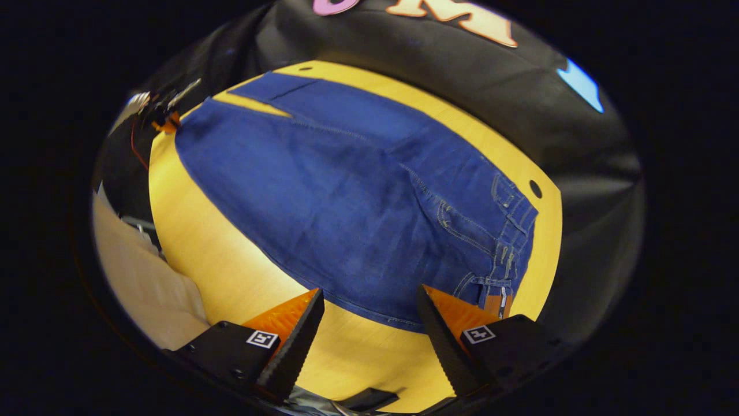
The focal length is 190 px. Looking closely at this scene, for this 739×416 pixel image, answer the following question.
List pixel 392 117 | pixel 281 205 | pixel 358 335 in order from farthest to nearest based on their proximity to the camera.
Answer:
pixel 392 117
pixel 281 205
pixel 358 335

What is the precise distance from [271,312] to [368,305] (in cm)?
10.9

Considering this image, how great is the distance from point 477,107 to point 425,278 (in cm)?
52.0

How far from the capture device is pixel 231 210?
199mm

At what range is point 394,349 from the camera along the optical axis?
15.4 centimetres

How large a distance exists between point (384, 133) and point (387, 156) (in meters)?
0.064

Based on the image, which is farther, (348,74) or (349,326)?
(348,74)

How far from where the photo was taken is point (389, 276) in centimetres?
18.9

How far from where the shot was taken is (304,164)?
237 mm

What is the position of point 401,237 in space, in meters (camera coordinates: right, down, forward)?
(0.037, 0.033, 0.210)

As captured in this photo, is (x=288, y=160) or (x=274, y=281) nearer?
(x=274, y=281)

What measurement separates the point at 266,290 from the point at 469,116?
0.615 m

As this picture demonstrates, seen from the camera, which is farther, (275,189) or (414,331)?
(275,189)

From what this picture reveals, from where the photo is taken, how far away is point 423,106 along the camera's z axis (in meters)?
0.378

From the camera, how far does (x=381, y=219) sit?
0.708ft

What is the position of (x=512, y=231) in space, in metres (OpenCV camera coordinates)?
(0.222, 0.033, 0.224)

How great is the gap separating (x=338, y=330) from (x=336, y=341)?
17 mm

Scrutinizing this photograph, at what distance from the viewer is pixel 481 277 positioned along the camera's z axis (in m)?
0.190

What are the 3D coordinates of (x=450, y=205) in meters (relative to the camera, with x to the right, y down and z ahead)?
(0.108, -0.011, 0.234)

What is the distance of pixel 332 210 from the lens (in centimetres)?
21.4

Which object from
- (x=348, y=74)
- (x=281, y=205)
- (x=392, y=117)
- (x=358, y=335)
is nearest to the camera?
(x=358, y=335)

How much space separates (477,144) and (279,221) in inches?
16.55

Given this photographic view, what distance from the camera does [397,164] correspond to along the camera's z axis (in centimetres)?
25.3
